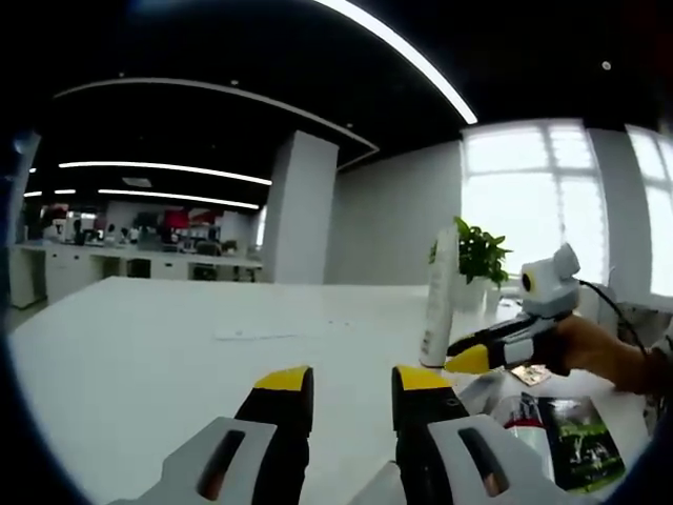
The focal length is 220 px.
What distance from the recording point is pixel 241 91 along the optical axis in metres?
1.73

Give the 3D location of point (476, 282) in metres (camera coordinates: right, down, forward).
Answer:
(0.507, 0.064, 0.761)

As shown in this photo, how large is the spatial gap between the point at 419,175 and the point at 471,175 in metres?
0.79

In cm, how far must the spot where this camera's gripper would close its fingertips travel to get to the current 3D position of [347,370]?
16.4

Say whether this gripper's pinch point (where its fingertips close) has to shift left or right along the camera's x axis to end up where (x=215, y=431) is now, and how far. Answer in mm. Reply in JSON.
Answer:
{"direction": "left", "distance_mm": 40}

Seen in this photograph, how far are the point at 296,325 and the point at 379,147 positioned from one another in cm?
347.4

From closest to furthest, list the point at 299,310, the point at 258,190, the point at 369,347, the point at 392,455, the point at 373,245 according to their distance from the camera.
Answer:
the point at 392,455 < the point at 369,347 < the point at 299,310 < the point at 373,245 < the point at 258,190

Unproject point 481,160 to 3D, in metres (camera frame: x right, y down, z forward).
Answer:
(1.588, -1.246, 2.067)

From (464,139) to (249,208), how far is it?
4513 millimetres

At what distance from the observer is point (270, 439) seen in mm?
50

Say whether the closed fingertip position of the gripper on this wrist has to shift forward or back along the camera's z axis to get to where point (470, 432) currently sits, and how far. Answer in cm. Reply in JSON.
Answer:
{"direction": "back", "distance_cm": 7.6}

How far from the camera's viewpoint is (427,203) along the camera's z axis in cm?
268.1

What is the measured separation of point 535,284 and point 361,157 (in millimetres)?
3895

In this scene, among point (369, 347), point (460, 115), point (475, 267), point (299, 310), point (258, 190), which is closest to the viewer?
point (369, 347)

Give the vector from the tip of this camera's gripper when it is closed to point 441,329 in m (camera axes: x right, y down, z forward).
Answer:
(0.103, 0.017, 0.091)

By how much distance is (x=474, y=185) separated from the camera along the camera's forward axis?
7.117 ft

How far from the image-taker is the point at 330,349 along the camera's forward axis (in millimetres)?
330

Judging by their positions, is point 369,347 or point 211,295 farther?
point 211,295

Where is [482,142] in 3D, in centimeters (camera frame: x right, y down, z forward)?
(163.6, -148.9, 202.0)

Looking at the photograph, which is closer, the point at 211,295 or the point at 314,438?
the point at 314,438

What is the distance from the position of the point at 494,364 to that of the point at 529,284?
10.2 cm

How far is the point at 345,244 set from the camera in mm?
3922

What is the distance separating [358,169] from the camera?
12.518 feet

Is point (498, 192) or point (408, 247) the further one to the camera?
point (408, 247)

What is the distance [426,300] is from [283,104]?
264.5cm

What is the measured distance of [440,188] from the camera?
2532 millimetres

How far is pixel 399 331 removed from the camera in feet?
1.48
